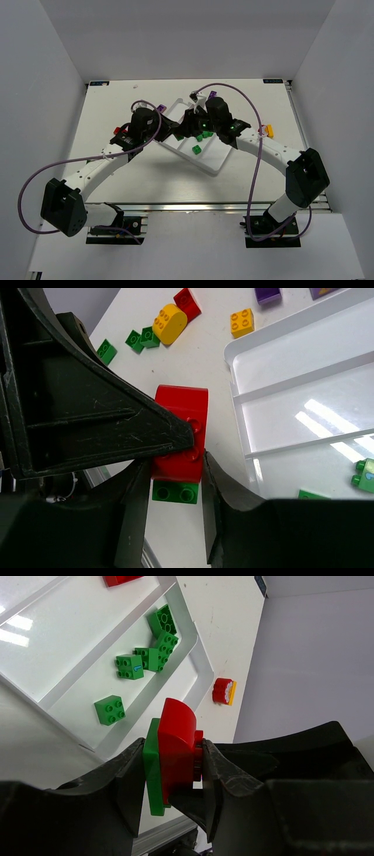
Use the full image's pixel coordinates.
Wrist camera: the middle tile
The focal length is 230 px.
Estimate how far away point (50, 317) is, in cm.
10.8
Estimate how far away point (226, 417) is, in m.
0.348
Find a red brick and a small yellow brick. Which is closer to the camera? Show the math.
Red brick: pixel (188, 300), depth: about 40.1 cm
Small yellow brick: pixel (241, 322), depth: about 33.6 cm
Depths: 33.6 < 40.1
Answer: small yellow brick
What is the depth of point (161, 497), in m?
0.151
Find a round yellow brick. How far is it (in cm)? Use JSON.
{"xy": [169, 323], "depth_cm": 39.3}
